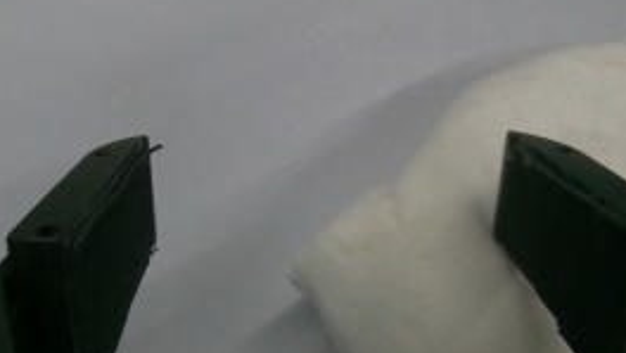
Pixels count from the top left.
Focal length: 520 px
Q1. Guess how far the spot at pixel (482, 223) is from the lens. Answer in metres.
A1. Maybe 0.097 metres.

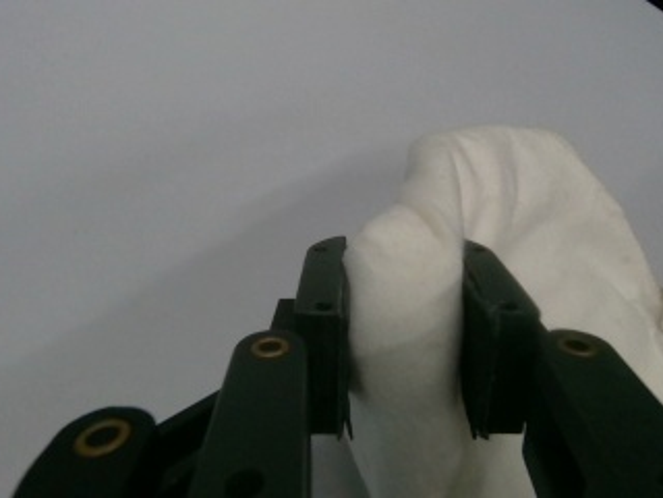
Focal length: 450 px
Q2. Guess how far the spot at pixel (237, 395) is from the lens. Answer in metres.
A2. Maybe 0.062 metres.

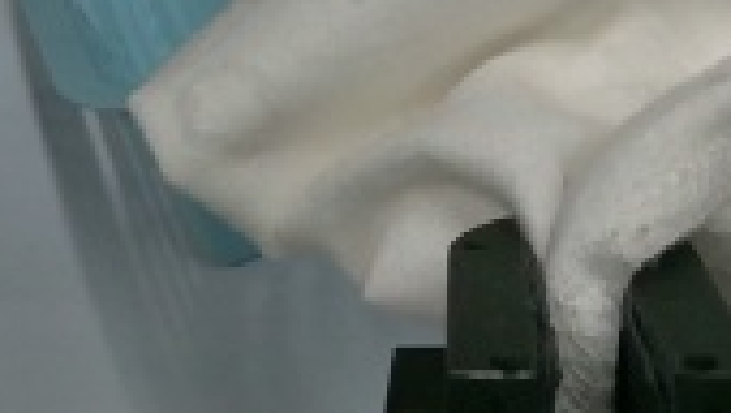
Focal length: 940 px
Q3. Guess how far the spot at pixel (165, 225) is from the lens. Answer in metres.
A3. Maybe 0.305 metres.

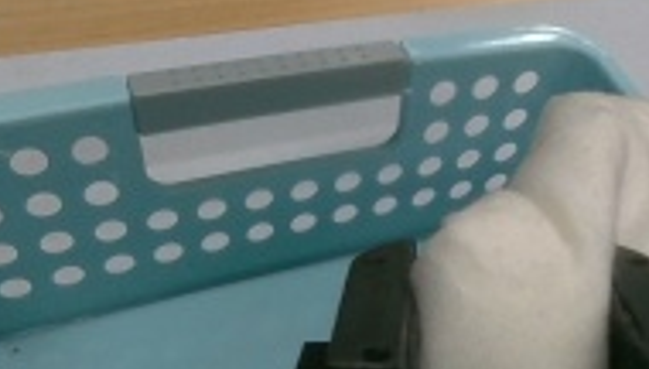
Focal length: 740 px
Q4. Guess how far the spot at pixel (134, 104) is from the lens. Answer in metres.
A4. Maybe 0.206 metres.

